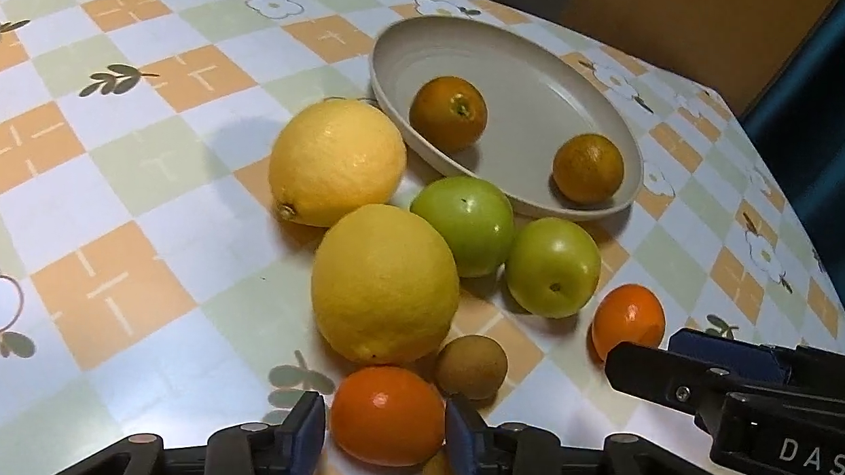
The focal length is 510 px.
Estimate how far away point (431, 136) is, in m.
0.26
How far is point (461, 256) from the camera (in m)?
0.22
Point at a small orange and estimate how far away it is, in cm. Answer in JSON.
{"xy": [388, 414], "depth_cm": 15.4}
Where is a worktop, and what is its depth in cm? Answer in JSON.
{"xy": [54, 207], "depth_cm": 20.1}
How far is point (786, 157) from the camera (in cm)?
53.5
